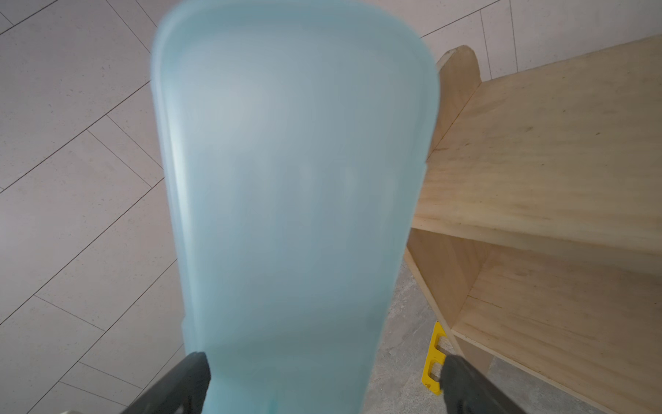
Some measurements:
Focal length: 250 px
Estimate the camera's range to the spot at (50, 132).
38.1 cm.
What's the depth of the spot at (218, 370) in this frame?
Depth: 10.3 cm.
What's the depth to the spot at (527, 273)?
Close to 33.5 cm.
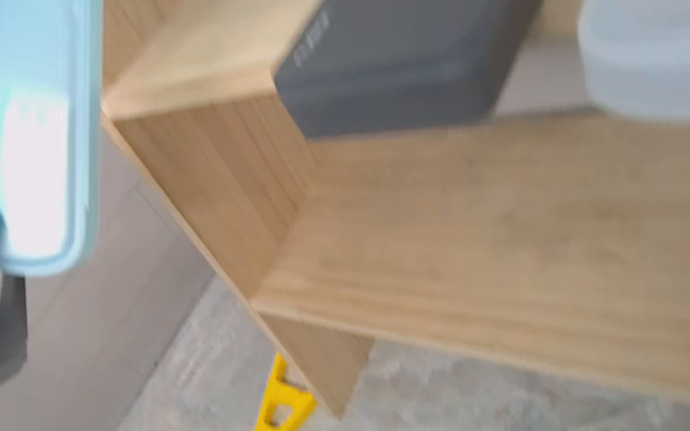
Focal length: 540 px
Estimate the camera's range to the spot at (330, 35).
19.7 cm.
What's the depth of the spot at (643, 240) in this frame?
Depth: 39.7 cm.
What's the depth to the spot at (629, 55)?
Close to 15.0 cm.
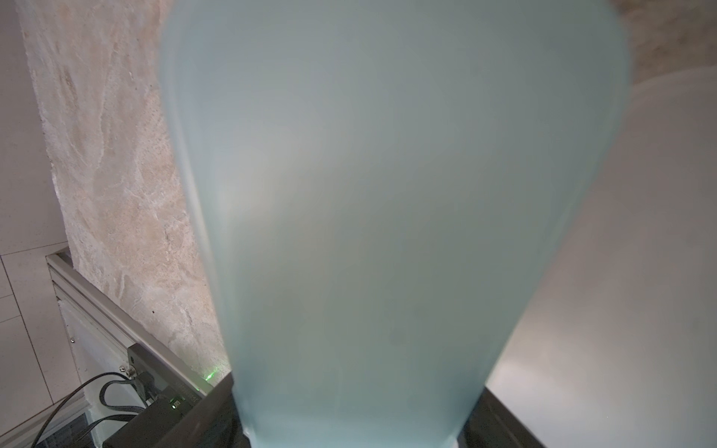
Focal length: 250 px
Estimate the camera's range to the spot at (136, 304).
30.1 cm.
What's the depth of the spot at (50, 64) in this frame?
Depth: 23.3 cm.
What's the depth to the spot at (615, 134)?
Close to 8.5 cm.
